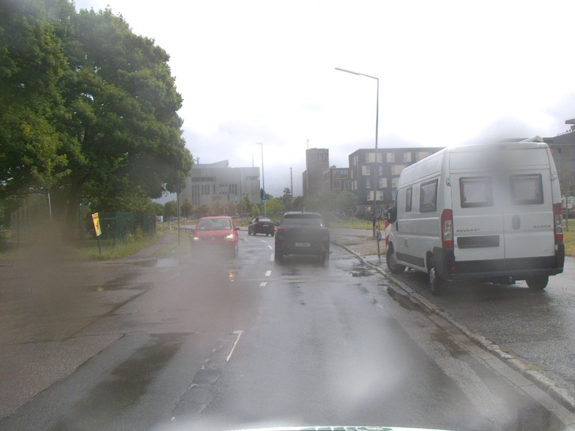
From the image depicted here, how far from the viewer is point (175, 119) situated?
42556mm

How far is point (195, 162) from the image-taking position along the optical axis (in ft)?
119

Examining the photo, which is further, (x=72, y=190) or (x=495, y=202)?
(x=72, y=190)

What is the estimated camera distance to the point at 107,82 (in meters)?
37.2

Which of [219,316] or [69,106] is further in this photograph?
[69,106]

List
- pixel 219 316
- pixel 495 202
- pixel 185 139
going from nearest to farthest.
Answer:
pixel 219 316, pixel 495 202, pixel 185 139

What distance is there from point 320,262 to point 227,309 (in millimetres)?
8840

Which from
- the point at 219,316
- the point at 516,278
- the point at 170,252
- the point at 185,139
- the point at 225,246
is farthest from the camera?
the point at 185,139

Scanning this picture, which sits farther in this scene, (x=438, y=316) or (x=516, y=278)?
(x=516, y=278)

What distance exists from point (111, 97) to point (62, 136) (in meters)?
4.16

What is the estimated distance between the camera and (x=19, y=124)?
25.9 metres

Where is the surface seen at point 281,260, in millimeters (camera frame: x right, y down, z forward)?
(-190, 1296, 17745)

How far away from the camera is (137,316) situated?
893 cm

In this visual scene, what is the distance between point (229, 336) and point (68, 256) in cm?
1667

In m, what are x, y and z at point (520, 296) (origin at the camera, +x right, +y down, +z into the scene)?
(3.82, 1.26, 9.33)

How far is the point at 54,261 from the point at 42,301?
34.0 ft

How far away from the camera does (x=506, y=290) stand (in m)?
9.96

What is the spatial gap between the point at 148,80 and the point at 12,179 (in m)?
13.6

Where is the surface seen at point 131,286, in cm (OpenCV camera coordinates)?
(-353, 153, 1332)

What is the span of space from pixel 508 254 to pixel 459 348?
1.66m

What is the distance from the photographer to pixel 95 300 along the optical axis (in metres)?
11.0

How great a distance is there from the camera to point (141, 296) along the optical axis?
441 inches

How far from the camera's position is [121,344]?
6.95 meters
